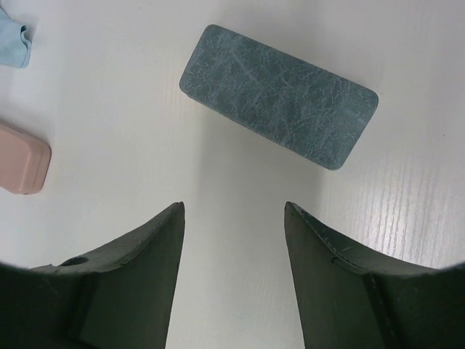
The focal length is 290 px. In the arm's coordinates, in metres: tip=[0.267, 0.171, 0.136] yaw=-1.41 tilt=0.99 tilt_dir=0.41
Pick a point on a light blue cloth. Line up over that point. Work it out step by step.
Light blue cloth: pixel (15, 46)
Going straight down, the gripper lands at: (280, 201)
Offset right in the image ~ -0.339 m
Offset up in the image ~ 0.200 m
Image right, in the arm's axes = (cos(yaw), sin(yaw)) = (cos(-1.41), sin(-1.41)) = (0.160, -0.987)
Image up, in the arm's axes = (-sin(yaw), cos(yaw)) = (0.987, 0.160)
Move = offset right * image right + offset up * image up = -0.339 * (0.160, -0.987) + 0.200 * (0.987, 0.160) = (0.143, 0.367) m
New position = tip + move = (0.267, 0.171) + (0.143, 0.367) = (0.410, 0.538) m
Distance to move = sqrt(0.143**2 + 0.367**2) = 0.394 m
Lined up to begin with (within 0.02 m)? 0.394 >= 0.02, so no
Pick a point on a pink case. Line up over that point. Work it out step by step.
Pink case: pixel (25, 155)
Going straight down, the gripper lands at: (280, 201)
Offset right in the image ~ -0.304 m
Offset up in the image ~ 0.054 m
Image right, in the arm's axes = (cos(yaw), sin(yaw)) = (cos(-1.41), sin(-1.41)) = (0.160, -0.987)
Image up, in the arm's axes = (-sin(yaw), cos(yaw)) = (0.987, 0.160)
Move = offset right * image right + offset up * image up = -0.304 * (0.160, -0.987) + 0.054 * (0.987, 0.160) = (0.005, 0.309) m
New position = tip + move = (0.267, 0.171) + (0.005, 0.309) = (0.272, 0.480) m
Distance to move = sqrt(0.005**2 + 0.309**2) = 0.309 m
Lined up to begin with (within 0.02 m)? 0.309 >= 0.02, so no
